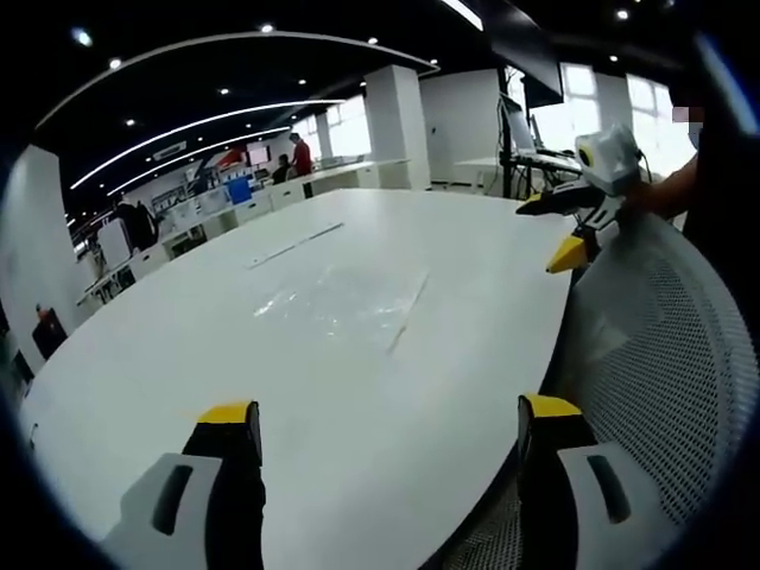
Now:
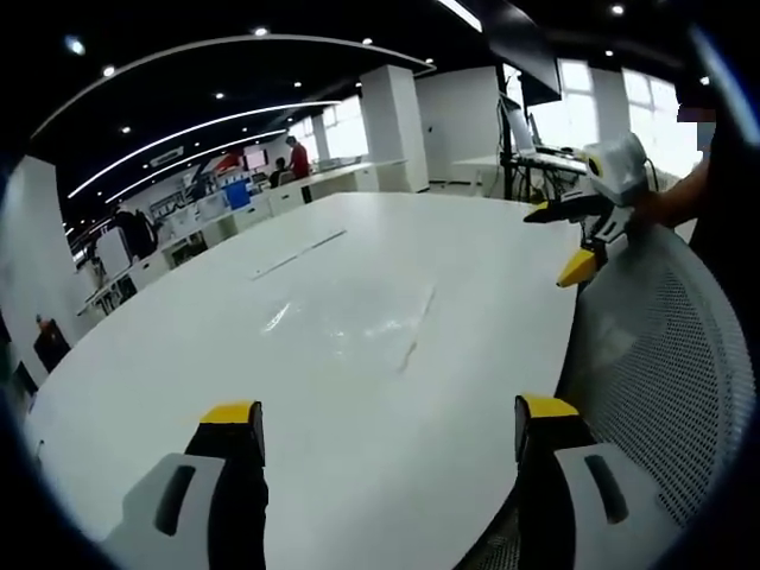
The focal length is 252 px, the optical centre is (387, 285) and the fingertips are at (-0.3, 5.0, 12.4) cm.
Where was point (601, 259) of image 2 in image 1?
[592, 246]
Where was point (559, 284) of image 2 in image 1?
[549, 270]
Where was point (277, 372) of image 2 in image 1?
[269, 356]
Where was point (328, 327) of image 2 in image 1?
[321, 313]
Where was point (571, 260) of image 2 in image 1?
[561, 247]
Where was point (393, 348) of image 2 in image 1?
[384, 332]
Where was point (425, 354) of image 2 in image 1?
[417, 339]
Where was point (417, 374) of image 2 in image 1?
[408, 358]
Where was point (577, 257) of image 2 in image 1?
[567, 243]
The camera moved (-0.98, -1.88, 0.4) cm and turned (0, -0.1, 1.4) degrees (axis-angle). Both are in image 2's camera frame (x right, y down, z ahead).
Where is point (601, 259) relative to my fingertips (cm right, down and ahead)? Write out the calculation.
Same point in image 1: (592, 246)
Lens distortion: too large to triangulate
Depth ≈ 18.9 cm
Right of the camera ≈ 22.2 cm
Down from the camera ≈ -2.7 cm
Offset = (right, down, depth) - fingertips = (22.2, -2.7, 18.9) - (-0.3, 5.0, 12.4) = (22.5, -7.7, 6.5) cm
Would the fingertips close on that exact spot? no
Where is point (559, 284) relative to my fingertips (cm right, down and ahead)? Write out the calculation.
Same point in image 1: (549, 270)
Lens distortion: too large to triangulate
Depth ≈ 21.1 cm
Right of the camera ≈ 17.4 cm
Down from the camera ≈ -0.1 cm
Offset = (right, down, depth) - fingertips = (17.4, -0.1, 21.1) - (-0.3, 5.0, 12.4) = (17.7, -5.1, 8.7) cm
Would the fingertips close on that exact spot? no
